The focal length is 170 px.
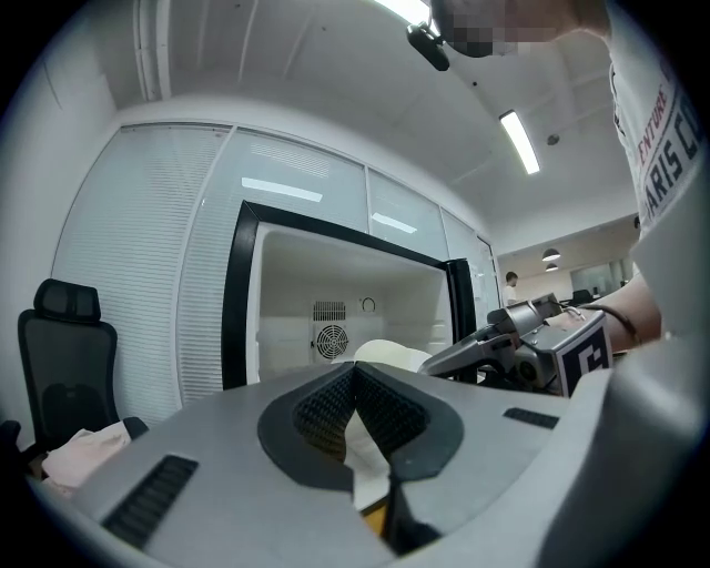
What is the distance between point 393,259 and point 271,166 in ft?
3.599

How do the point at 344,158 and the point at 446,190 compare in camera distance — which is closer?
the point at 344,158

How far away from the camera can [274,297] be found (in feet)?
1.068

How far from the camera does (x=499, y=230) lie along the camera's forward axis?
262.4cm

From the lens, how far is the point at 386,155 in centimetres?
148.5

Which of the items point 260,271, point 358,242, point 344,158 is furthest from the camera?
point 344,158

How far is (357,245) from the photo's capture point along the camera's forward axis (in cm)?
21.4

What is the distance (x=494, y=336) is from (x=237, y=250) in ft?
0.873

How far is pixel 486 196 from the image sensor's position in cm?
235.1

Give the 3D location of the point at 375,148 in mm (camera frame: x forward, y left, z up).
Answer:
(1423, -216, 1355)

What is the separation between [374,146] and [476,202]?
7.732 feet

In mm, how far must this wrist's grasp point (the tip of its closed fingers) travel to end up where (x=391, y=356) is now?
107

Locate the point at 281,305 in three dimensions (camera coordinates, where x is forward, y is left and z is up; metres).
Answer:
(0.333, 0.153, -0.050)

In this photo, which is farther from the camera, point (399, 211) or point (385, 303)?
point (399, 211)

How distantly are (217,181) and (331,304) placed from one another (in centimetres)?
97.5

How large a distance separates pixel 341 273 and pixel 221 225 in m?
0.790

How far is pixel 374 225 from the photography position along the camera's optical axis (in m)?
1.180

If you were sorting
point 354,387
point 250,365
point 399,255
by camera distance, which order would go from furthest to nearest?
point 399,255, point 250,365, point 354,387

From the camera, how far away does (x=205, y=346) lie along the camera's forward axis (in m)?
0.571

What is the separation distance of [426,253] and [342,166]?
3.389ft

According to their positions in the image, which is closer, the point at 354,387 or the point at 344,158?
the point at 354,387

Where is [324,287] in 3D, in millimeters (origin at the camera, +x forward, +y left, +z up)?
(393, 70, -15)

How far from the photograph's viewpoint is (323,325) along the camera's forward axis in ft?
1.227

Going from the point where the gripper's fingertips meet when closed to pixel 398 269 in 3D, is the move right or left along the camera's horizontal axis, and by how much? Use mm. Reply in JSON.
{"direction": "right", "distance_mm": 73}

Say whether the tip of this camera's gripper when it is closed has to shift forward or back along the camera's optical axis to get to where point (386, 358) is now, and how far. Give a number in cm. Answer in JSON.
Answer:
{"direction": "forward", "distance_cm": 8.7}

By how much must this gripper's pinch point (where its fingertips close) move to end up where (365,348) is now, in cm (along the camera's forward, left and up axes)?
(9.7, -0.7, -3.4)

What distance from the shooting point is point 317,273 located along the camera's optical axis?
0.301m
